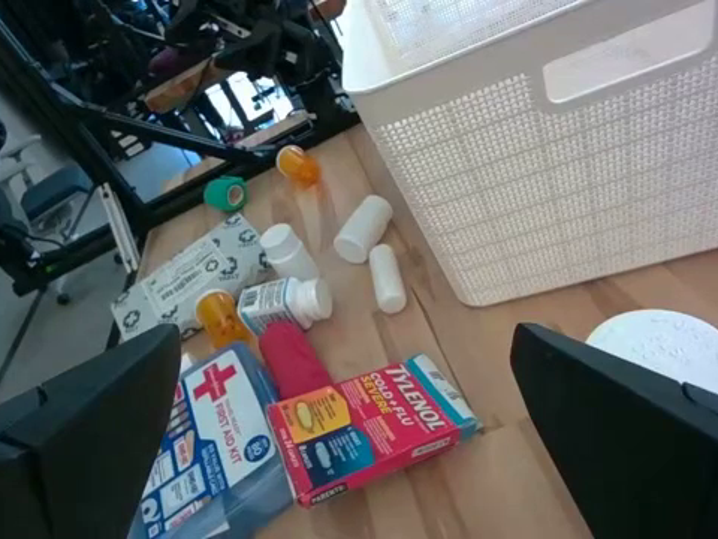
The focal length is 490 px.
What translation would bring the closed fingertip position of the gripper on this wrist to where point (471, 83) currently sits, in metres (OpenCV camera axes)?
(0.061, -0.120, 0.163)

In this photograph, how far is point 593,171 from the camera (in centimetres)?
31.9

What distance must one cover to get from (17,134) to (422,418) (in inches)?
143.93

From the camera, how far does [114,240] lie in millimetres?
806

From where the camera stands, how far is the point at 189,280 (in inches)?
21.47

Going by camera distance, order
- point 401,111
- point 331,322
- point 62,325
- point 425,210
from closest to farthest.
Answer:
point 401,111, point 425,210, point 331,322, point 62,325

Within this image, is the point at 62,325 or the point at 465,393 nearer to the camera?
the point at 465,393

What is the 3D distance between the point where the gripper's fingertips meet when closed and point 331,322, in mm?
365

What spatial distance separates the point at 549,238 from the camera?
0.358 meters

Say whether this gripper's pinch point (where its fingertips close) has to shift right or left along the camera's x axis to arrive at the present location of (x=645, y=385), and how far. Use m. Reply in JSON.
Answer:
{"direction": "right", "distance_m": 0.044}

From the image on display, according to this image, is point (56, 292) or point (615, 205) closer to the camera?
point (615, 205)

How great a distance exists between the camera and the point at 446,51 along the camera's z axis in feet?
1.872

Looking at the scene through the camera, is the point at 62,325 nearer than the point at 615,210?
No

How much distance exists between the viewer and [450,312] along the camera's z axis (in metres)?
0.425

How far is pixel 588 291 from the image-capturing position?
15.27 inches

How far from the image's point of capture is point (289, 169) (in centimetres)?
68.2

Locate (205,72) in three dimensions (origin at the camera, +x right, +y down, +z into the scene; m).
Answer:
(-0.528, -0.676, 1.628)

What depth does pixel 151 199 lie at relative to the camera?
833mm

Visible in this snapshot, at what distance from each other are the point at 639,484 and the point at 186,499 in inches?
12.32

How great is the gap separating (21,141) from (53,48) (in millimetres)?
1316

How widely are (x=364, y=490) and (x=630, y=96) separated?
295 millimetres

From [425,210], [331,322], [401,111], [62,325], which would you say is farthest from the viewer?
[62,325]

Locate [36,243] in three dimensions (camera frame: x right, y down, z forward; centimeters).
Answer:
(-59.3, -4.8, 84.3)

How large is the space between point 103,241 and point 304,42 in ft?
1.566

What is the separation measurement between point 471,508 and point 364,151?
50.3 cm

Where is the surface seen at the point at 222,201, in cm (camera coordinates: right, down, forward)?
(-21.0, -10.4, 73.0)

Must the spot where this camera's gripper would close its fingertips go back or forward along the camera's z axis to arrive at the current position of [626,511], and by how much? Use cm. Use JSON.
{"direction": "back", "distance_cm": 2.9}
